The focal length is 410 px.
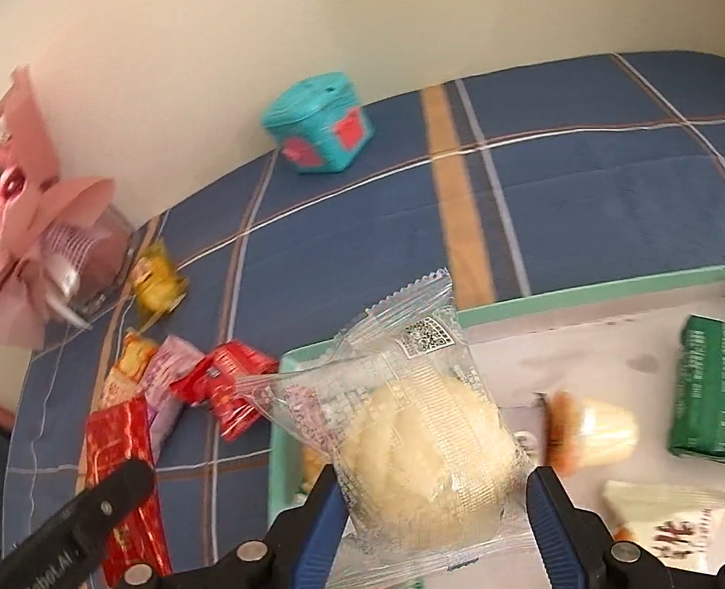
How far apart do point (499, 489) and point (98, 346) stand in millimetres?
532

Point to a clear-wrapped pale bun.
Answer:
[419, 462]

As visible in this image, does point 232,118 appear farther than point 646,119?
Yes

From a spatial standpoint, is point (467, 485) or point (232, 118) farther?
point (232, 118)

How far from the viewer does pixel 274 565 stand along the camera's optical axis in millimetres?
67

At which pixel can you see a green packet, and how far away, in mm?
(717, 396), 129 mm

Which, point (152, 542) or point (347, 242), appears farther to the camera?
point (347, 242)

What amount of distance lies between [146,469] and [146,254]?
12.33 inches

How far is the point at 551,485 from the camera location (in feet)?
0.28

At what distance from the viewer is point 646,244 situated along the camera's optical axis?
218 mm

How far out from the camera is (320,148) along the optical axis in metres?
0.38

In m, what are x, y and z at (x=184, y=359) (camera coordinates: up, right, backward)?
(-0.047, -0.148, -0.308)

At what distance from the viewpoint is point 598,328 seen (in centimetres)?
20.2

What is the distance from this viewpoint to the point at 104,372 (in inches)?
16.35

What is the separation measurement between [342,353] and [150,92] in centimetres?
49.0

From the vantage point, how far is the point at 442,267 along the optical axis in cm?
27.5

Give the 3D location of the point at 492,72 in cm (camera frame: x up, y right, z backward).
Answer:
(27.4, 14.0, -41.8)

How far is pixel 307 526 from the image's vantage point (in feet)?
0.26

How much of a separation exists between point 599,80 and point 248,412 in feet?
1.50

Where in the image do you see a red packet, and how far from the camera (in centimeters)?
[222, 382], 25.1 centimeters
